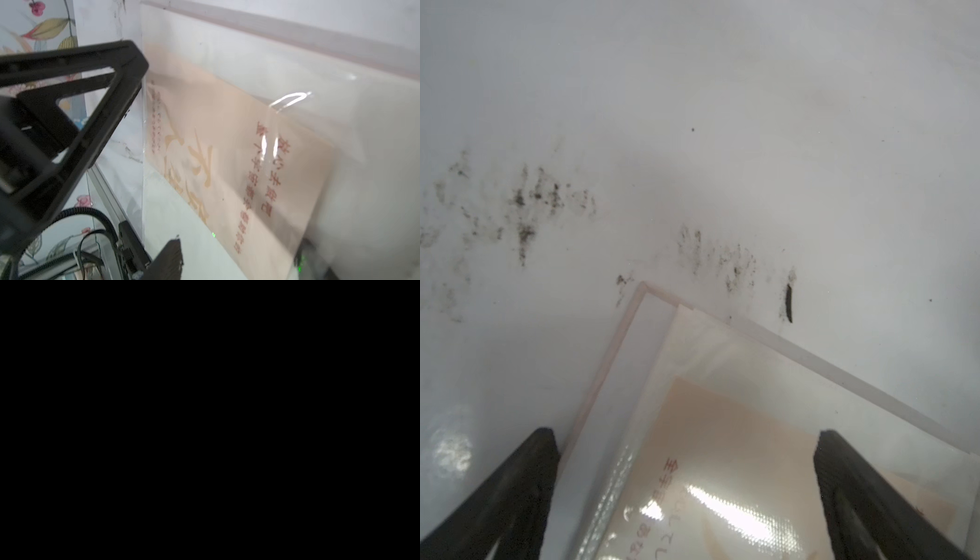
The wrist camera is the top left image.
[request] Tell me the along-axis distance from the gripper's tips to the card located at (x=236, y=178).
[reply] around 28 millimetres
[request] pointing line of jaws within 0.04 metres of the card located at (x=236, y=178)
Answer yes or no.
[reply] yes
